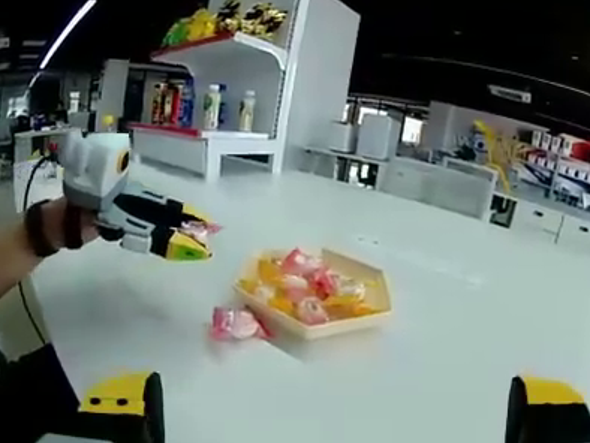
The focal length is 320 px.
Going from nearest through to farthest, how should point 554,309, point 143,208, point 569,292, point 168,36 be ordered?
point 143,208 → point 554,309 → point 569,292 → point 168,36

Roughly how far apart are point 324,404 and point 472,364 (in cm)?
18.7

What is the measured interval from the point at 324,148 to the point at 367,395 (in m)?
2.869

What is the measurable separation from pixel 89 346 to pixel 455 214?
3.674ft

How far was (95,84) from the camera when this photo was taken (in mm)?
5337

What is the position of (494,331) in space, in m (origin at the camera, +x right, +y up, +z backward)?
(0.278, -0.157, -0.361)

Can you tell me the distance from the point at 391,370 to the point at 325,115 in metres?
3.283

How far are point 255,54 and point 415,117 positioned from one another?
5.991 meters

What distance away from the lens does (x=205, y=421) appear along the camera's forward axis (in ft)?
0.709

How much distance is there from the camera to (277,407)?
0.240m

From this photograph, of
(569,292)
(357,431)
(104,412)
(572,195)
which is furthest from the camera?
(572,195)

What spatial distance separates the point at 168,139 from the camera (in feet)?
3.920

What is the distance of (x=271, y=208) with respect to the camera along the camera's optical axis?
820mm

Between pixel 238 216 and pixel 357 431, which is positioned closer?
pixel 357 431

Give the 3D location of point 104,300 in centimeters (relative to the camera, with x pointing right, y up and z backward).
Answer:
(-25.3, -9.9, -35.0)

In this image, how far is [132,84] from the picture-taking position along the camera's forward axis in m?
5.854

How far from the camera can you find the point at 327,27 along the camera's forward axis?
9.514ft

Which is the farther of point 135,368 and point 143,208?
point 143,208

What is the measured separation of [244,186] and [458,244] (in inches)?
27.20

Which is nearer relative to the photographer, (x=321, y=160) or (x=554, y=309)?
(x=554, y=309)

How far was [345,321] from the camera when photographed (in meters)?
0.326

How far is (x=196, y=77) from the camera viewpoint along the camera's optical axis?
143.2 centimetres

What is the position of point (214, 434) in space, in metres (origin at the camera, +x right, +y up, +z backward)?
(-0.069, -0.167, -0.204)
